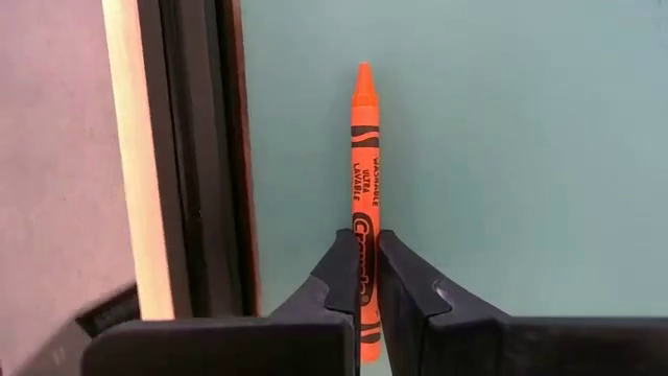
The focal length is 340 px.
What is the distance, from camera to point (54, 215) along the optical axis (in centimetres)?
67.7

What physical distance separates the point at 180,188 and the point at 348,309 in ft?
0.21

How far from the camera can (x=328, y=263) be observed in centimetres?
8.2

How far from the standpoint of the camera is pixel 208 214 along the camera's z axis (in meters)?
0.10

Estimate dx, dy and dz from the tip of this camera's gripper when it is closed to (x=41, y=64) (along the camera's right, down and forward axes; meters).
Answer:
(-0.574, -0.261, 0.528)

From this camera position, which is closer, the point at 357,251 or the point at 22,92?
the point at 357,251

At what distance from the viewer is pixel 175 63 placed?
0.09m

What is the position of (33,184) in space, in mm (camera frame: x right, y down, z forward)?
(-622, -14, 686)

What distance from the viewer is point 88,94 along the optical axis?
2.117 ft

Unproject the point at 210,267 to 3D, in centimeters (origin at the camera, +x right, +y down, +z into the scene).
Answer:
(-3.9, 2.3, 10.3)

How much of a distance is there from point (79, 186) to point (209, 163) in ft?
2.51

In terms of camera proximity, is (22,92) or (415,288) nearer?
(415,288)

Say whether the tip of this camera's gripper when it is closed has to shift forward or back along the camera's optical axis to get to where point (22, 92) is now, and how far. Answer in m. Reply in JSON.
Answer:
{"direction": "forward", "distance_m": 0.537}

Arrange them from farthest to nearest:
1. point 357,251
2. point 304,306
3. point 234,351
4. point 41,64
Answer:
point 41,64
point 357,251
point 304,306
point 234,351

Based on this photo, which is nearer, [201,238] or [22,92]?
[201,238]

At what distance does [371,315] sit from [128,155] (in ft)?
0.27

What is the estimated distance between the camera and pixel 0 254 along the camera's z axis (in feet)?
2.17

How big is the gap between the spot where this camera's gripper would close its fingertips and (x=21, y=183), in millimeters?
877

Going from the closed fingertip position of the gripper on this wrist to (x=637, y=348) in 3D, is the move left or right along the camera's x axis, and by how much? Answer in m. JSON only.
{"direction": "right", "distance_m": 0.022}

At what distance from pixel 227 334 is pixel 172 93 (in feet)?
0.26

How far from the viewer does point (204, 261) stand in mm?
102

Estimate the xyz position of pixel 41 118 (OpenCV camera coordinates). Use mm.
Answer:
(-583, -143, 659)

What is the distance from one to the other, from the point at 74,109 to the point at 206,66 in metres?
0.74

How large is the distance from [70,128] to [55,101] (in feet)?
0.18

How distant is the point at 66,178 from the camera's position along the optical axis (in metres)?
0.68

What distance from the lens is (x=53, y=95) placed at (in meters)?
0.65

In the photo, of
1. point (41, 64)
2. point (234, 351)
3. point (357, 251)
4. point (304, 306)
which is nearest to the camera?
point (234, 351)
